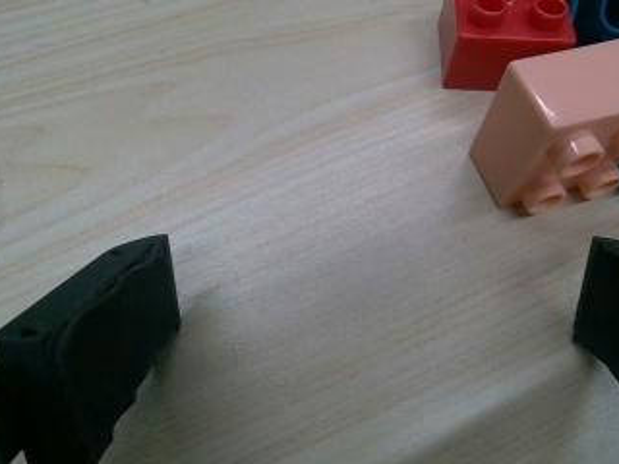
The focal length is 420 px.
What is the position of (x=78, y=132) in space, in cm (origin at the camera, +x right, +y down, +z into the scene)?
(-6.8, -2.9, 12.8)

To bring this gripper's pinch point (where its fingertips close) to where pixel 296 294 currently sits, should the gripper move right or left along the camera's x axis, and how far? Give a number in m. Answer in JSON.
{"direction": "left", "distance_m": 0.020}

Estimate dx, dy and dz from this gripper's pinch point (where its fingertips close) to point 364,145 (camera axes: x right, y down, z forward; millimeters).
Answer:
(-2, -32, 7)

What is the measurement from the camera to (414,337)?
95mm

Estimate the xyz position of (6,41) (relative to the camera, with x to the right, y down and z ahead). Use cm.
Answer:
(-10.1, -6.4, 14.8)

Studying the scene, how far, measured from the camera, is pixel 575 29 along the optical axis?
0.382ft

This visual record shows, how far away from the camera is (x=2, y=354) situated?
0.06m

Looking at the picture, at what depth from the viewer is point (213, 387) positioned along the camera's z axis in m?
0.09

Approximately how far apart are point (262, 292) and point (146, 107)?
7.1 centimetres

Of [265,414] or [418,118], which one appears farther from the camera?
[418,118]

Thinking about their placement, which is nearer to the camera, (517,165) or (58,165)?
(517,165)

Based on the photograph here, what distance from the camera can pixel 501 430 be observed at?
8.5 cm

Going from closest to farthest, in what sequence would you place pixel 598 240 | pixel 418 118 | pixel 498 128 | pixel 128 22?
1. pixel 598 240
2. pixel 498 128
3. pixel 418 118
4. pixel 128 22

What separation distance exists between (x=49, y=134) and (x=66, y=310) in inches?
3.45

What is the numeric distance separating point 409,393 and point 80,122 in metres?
0.12

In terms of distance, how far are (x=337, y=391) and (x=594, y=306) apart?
55 mm

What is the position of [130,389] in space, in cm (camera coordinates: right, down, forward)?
(-3.0, 2.7, 7.3)

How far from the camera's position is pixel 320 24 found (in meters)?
0.14

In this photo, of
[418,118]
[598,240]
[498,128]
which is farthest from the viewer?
[418,118]

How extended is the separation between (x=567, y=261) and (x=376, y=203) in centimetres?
5.0

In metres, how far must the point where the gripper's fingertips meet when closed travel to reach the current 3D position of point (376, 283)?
0.01

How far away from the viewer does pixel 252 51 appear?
0.456 ft

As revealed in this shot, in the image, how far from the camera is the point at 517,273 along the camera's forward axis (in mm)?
99

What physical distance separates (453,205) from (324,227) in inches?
1.37

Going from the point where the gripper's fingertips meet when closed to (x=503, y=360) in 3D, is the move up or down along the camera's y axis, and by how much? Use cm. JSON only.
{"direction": "down", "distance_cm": 2.1}

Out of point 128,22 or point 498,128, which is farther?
point 128,22

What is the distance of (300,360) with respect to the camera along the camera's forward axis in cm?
9.5
